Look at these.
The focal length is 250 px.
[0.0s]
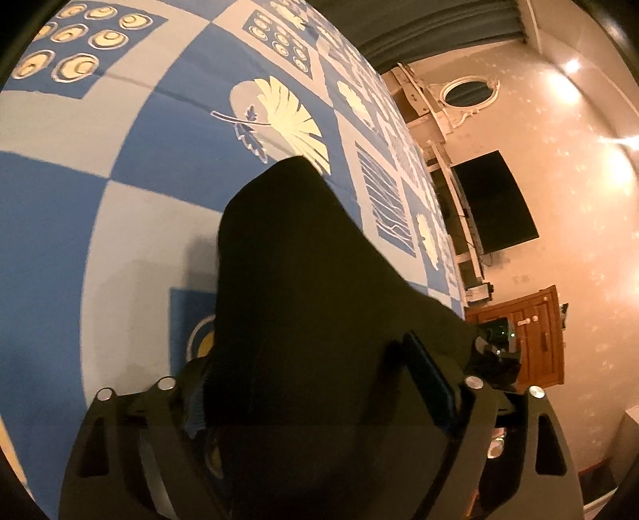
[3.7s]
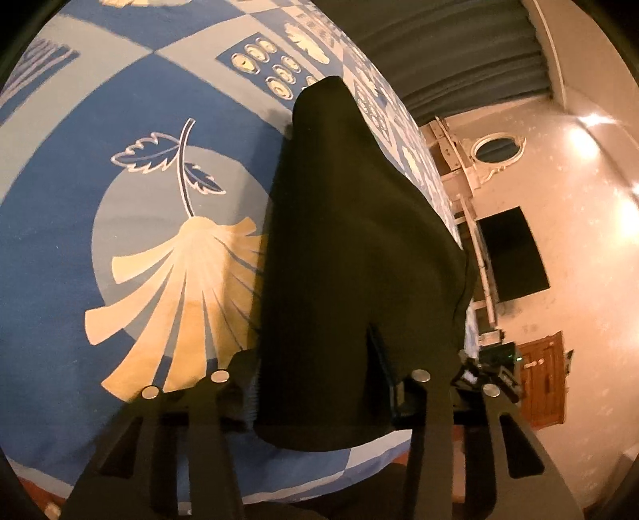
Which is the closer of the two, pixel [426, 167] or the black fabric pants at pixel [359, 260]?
black fabric pants at pixel [359, 260]
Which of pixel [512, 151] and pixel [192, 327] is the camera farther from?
pixel [512, 151]
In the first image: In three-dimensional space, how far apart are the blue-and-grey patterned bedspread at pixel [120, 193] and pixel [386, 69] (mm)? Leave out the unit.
3294
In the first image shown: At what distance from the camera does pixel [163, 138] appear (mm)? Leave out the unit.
102
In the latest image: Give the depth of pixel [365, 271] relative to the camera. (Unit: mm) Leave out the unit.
127
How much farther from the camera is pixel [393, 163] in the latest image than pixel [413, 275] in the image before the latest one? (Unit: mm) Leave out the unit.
92
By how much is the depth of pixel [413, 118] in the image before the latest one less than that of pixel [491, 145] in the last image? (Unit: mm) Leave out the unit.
356
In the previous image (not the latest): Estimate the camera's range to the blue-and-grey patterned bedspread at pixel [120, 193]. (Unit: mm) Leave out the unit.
80
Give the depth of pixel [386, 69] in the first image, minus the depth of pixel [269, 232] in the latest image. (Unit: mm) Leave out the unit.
2037
